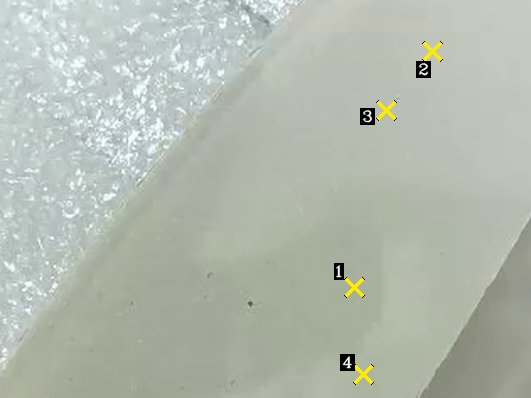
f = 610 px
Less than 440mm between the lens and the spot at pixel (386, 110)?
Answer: yes
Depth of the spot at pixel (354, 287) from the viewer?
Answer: 183mm
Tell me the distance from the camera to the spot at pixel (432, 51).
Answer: 190mm
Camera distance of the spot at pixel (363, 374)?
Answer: 190mm
